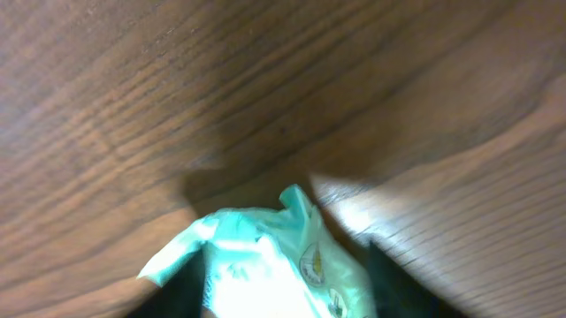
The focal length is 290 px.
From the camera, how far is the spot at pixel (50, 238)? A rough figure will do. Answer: It's about 15 cm away.
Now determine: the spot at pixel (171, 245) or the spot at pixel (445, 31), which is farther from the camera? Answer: That would be the spot at pixel (171, 245).
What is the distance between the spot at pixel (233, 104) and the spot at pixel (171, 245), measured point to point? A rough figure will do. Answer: About 8 cm, straight-line.
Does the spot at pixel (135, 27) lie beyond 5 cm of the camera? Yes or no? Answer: yes
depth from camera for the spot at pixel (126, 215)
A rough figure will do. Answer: 14 cm or so.
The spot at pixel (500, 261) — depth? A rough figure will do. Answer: It's roughly 12 cm from the lens.
